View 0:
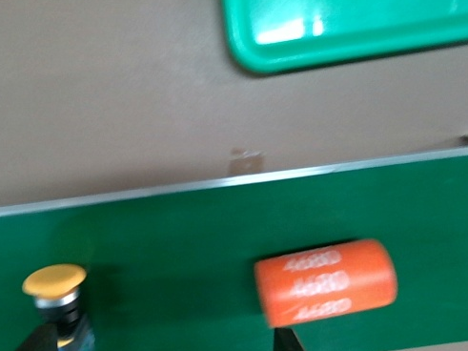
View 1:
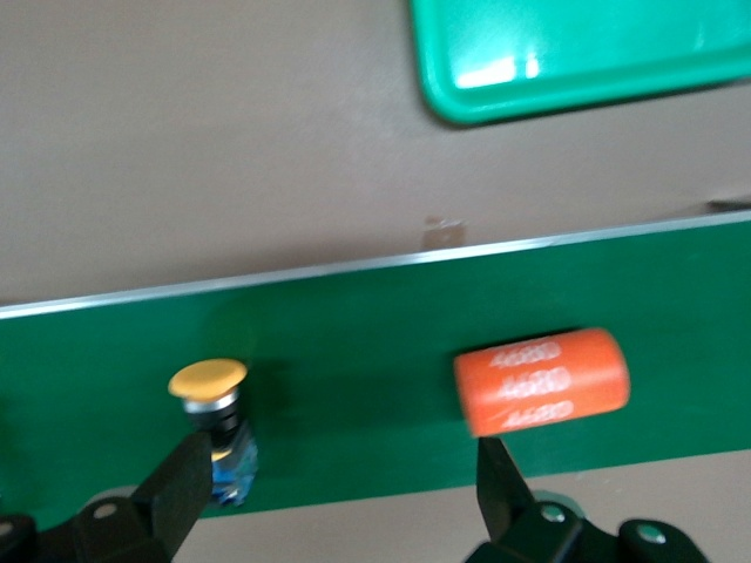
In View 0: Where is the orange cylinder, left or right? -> right
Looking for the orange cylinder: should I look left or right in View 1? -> right
